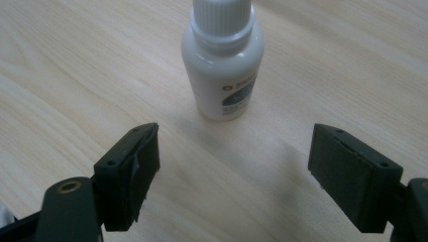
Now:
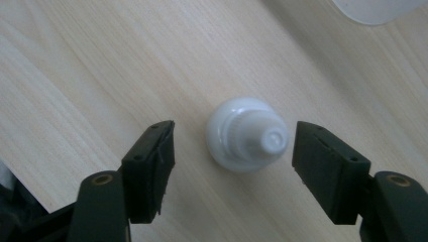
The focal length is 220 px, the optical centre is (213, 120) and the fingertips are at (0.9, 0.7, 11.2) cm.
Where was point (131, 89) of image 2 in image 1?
[114, 82]
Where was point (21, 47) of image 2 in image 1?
[9, 74]
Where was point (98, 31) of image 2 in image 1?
[78, 44]
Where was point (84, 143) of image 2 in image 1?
[71, 146]
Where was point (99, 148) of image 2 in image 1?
[89, 148]
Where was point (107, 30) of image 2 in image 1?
[86, 41]
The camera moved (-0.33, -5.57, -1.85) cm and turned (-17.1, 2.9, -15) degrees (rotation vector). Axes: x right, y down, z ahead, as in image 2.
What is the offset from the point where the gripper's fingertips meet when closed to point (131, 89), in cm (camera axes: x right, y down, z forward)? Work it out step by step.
Match in image 1: (114, 82)
Lens distortion: small
Without the rotation = (114, 82) rotated by (17.1, -2.9, 15) degrees = (112, -24)
Disparity in y = -24 − 89 = -113 px
Pixels from centre = -24 − 120 = -144 px
Depth = (focal length × move down − pixels from centre × move ahead) ÷ disparity = (220 × (-5.57) − (-144) × (-1.85)) ÷ (-113) = (-1225.4 − 266.4) ÷ (-113) = -1491.8 ÷ (-113) = 13.2 cm
Right of the camera = (x − centre x) × depth ÷ focal length = (131 − 213) × 13.2 ÷ 220 = -4.9 cm
Down from the camera = (y − centre y) × depth ÷ focal length = (89 − 120) × 13.2 ÷ 220 = -1.9 cm
Offset = (right, down, depth) − fingertips = (-4.9, -1.9, 13.2) − (0.9, 0.7, 11.2) = (-5.8, -2.6, 2.0) cm
Between the fingers? no
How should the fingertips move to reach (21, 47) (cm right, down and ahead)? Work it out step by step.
Match in image 1: (9, 74)
Lens distortion: small
Without the rotation = (9, 74) rotated by (17.1, -2.9, 15) degrees = (-17, -74)
Disparity in y = -74 − 47 = -121 px
Pixels from centre = -74 − 120 = -194 px
Depth = (focal length × move down − pixels from centre × move ahead) ÷ disparity = (220 × (-5.57) − (-194) × (-1.85)) ÷ (-121) = (-1225.4 − 358.9) ÷ (-121) = -1584.3 ÷ (-121) = 13.1 cm
Right of the camera = (x − centre x) × depth ÷ focal length = (21 − 213) × 13.1 ÷ 220 = -11.4 cm
Down from the camera = (y − centre y) × depth ÷ focal length = (47 − 120) × 13.1 ÷ 220 = -4.3 cm
Offset = (right, down, depth) − fingertips = (-11.4, -4.3, 13.1) − (0.9, 0.7, 11.2) = (-12.3, -5.0, 1.9) cm
Between the fingers? no
